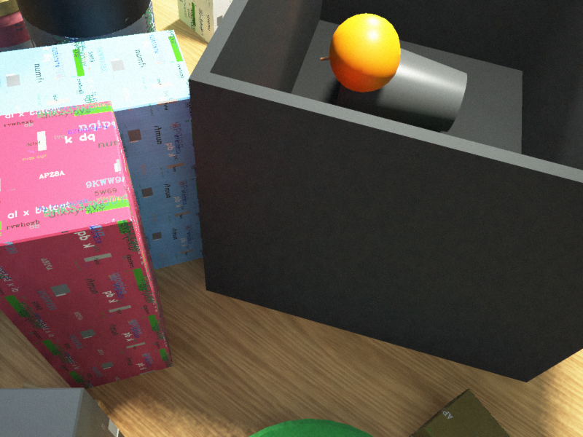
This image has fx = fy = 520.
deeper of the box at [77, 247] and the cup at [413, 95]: cup
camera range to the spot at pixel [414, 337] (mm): 388
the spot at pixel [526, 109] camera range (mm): 554
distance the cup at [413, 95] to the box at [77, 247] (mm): 348
